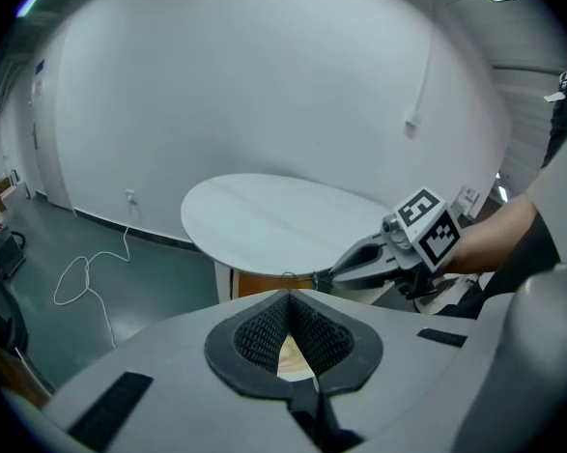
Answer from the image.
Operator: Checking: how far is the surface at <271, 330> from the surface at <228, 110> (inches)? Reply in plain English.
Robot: I'd say 34.3 inches.
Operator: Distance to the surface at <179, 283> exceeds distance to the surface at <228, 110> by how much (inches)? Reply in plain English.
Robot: Estimated 11.8 inches.
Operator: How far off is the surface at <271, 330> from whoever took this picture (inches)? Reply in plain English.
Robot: Its depth is about 3.3 inches.
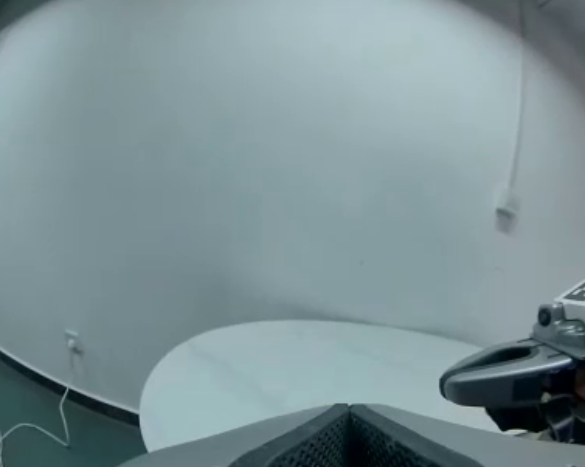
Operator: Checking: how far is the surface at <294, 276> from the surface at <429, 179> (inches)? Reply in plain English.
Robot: I'd say 23.2 inches.
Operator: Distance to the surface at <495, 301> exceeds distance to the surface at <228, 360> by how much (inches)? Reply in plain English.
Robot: Estimated 10.1 inches.
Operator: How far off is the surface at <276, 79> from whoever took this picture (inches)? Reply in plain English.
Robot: Its depth is about 31.3 inches.
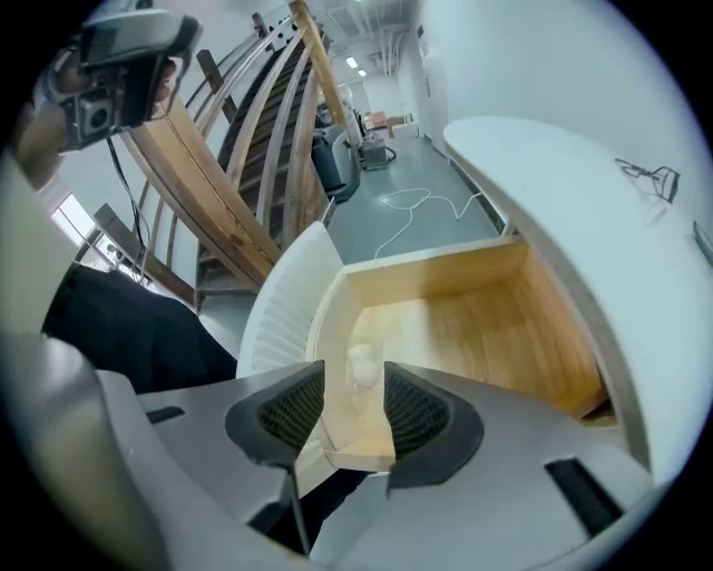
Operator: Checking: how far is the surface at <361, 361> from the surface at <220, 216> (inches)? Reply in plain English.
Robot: I'd say 21.9 inches.
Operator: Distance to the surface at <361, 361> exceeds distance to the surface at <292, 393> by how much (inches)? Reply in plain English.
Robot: Estimated 6.1 inches.
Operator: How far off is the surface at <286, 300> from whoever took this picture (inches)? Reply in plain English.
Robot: Its depth is about 6.2 inches.
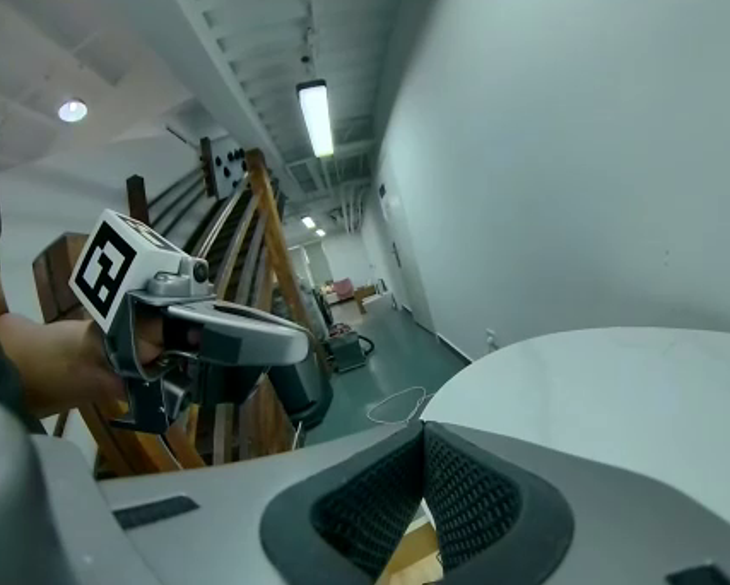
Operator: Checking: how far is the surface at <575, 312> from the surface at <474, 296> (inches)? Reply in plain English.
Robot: I'd say 32.1 inches.
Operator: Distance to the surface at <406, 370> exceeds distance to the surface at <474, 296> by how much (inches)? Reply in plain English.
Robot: Estimated 32.8 inches.
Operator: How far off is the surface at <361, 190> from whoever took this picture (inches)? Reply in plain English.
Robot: Its depth is about 172.3 inches.
